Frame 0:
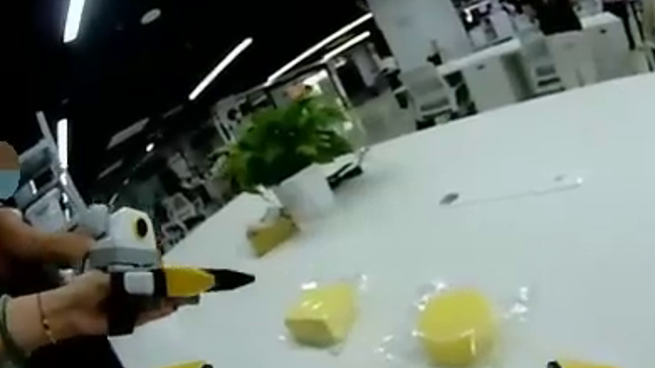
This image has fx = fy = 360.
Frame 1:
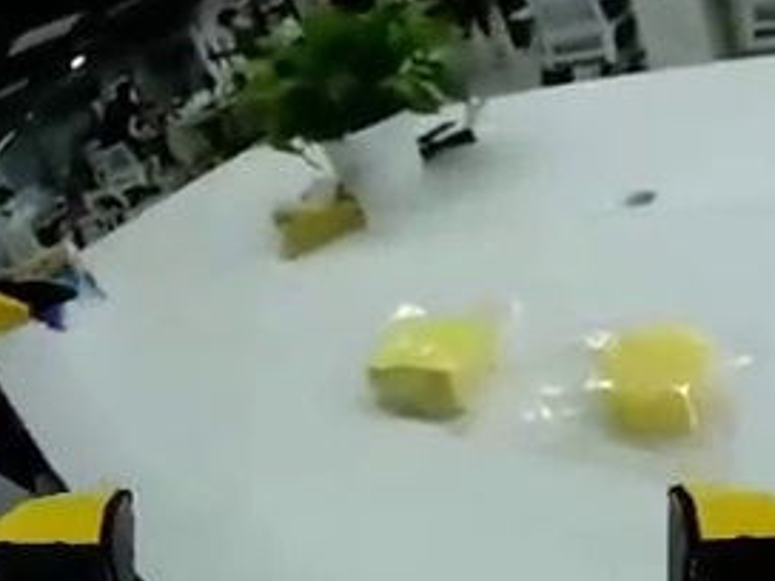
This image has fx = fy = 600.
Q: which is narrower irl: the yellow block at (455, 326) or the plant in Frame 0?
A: the yellow block
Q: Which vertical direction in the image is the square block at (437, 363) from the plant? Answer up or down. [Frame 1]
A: down
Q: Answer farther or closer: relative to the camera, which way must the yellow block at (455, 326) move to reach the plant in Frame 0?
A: farther
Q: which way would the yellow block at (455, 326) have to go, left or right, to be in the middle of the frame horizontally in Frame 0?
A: left
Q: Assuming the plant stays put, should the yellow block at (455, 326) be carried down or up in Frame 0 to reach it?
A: up
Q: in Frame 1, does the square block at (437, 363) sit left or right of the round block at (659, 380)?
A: left
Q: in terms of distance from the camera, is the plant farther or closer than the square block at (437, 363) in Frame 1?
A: farther
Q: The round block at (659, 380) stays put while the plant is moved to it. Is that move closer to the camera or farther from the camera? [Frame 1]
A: closer
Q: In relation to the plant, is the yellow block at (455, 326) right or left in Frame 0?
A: right
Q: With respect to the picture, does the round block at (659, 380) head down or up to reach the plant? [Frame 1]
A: up
